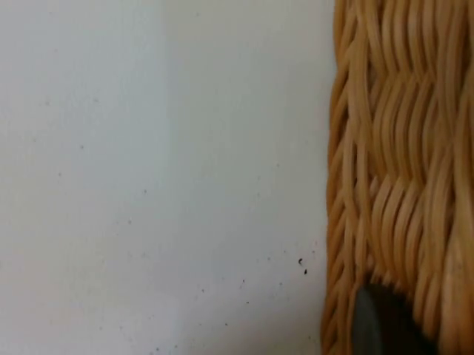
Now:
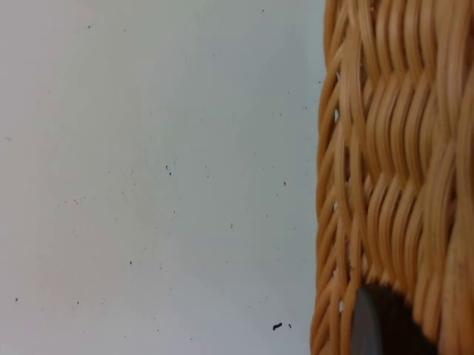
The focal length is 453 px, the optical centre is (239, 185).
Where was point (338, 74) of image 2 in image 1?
moved
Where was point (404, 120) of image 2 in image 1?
moved
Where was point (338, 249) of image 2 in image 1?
moved
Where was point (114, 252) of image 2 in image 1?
out of view
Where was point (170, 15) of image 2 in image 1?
out of view
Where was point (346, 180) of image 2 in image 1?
moved
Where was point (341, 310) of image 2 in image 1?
moved
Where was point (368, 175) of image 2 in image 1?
moved
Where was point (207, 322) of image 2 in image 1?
out of view
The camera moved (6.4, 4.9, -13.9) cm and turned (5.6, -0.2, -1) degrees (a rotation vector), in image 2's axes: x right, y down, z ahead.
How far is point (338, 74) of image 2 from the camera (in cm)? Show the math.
In image 1: it moved, so can't triangulate
Depth by eye: about 11.6 cm
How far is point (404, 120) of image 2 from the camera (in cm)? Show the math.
In image 1: it moved, so can't triangulate
Depth by eye: about 9.7 cm
